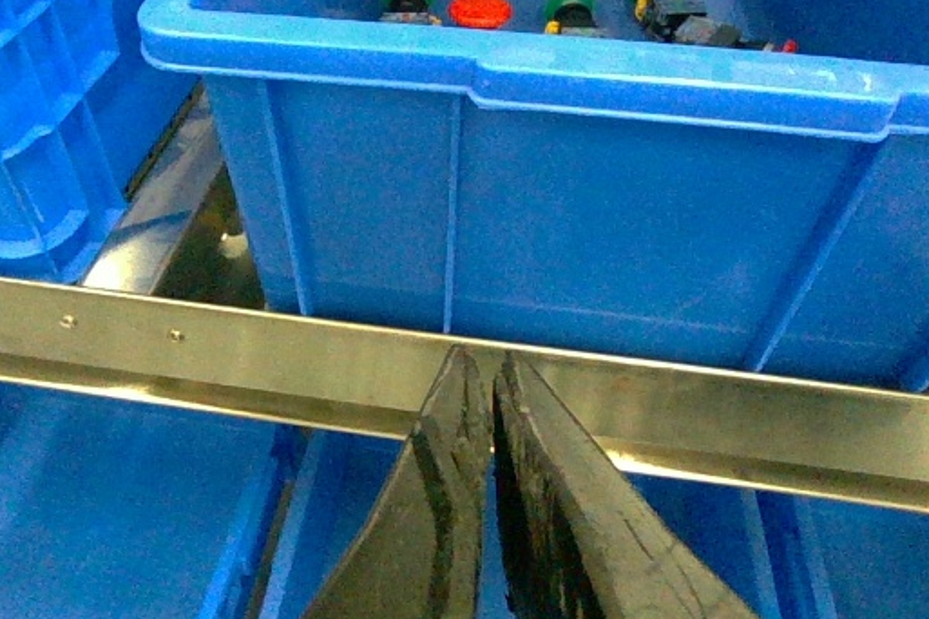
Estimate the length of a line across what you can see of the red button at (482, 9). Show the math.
Physical size ~ 4.7 cm
Endpoints: (448, 9), (511, 9)
Size in the image = 511 - 448 = 63 px
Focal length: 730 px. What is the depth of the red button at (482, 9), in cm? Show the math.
Depth = focal length * physical size / size in the image = 730 * 4.7 / 63 = 54.5 cm
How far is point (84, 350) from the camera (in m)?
0.342
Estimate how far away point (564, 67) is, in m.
0.216
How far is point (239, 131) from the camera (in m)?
0.271
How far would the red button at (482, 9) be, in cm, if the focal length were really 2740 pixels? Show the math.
Depth = focal length * physical size / size in the image = 2740 * 4.7 / 63 = 204.4 cm
